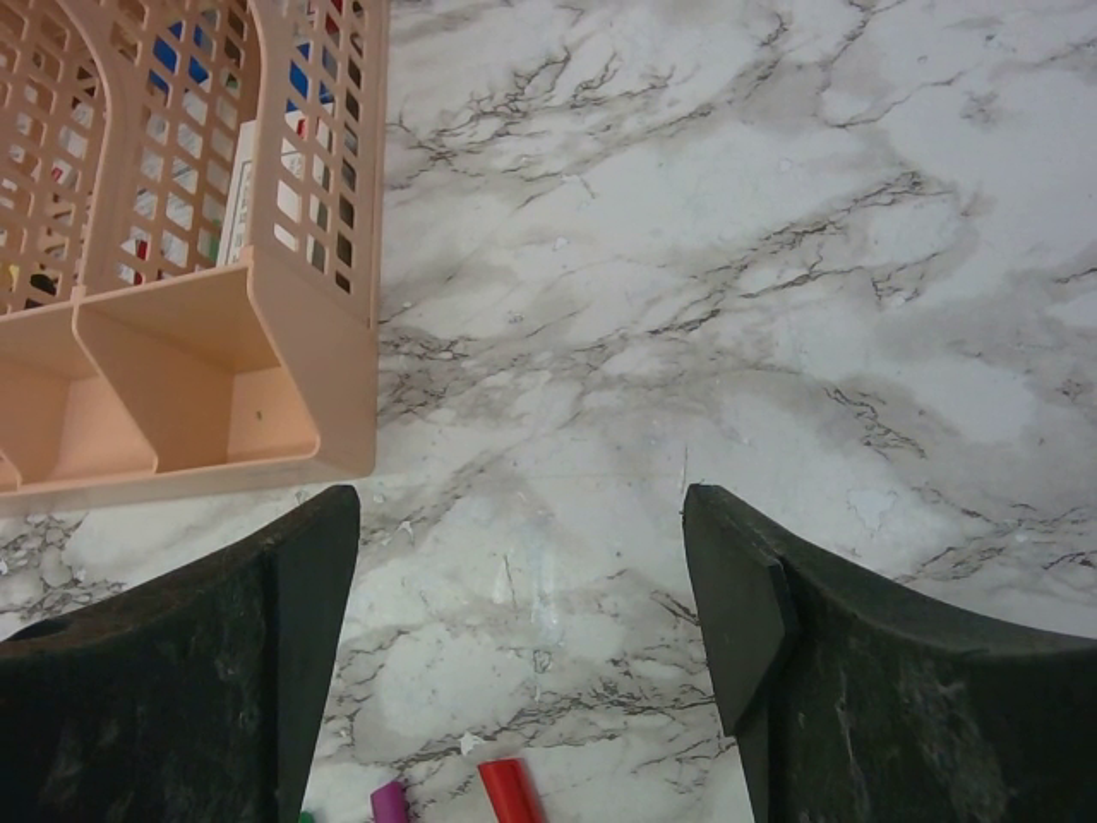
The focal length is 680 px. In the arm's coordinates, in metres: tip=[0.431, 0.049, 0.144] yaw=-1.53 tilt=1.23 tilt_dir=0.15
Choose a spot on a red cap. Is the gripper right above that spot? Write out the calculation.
Red cap: at (504, 779)
Going straight down, the gripper lands at: (626, 562)
Error right in the image ≈ -0.048 m
Error up in the image ≈ -0.077 m
Image right, in the arm's axes = (cos(yaw), sin(yaw)) = (cos(-1.53), sin(-1.53)) = (0.041, -0.999)
Image up, in the arm's axes = (-sin(yaw), cos(yaw)) = (0.999, 0.041)
Move = error right × image right + error up × image up = -0.048 × (0.041, -0.999) + (-0.077) × (0.999, 0.041) = (-0.079, 0.045) m
Goal = tip + move = (0.431, 0.049) + (-0.079, 0.045) = (0.352, 0.094) m
Length of the move = √((-0.079)² + 0.045²) = 0.091 m
Lined up (within 0.02 m)? 0.091 ≥ 0.02, so no
